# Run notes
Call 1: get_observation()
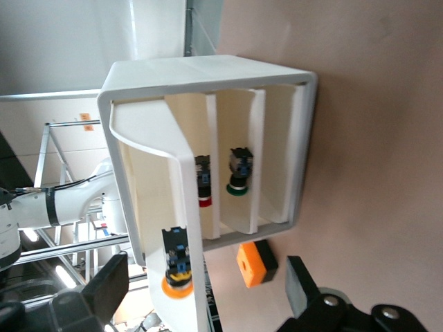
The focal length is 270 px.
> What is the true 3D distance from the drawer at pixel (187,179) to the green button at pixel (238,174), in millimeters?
236
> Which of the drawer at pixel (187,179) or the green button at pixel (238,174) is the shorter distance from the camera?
drawer
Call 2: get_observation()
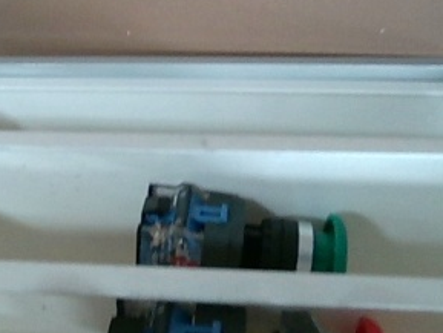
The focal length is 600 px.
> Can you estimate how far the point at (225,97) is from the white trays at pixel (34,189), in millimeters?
103
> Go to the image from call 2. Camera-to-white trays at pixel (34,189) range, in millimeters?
240
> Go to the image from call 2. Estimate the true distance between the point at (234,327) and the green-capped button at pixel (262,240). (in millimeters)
59
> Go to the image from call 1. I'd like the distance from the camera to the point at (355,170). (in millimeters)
340
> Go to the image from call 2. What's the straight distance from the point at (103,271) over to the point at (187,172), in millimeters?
68
